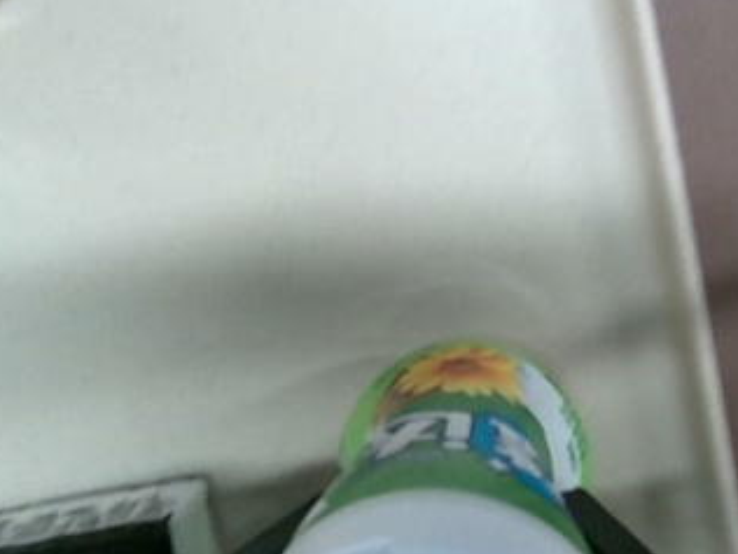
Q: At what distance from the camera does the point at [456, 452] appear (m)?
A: approx. 0.127 m
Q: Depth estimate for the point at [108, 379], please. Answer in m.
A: approx. 0.207 m
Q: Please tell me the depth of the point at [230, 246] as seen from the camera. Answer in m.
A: approx. 0.197 m
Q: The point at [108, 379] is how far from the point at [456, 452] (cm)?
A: approx. 10.5 cm
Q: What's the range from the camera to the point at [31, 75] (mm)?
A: approx. 196 mm
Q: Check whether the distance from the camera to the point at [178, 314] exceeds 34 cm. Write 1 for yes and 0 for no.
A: 0
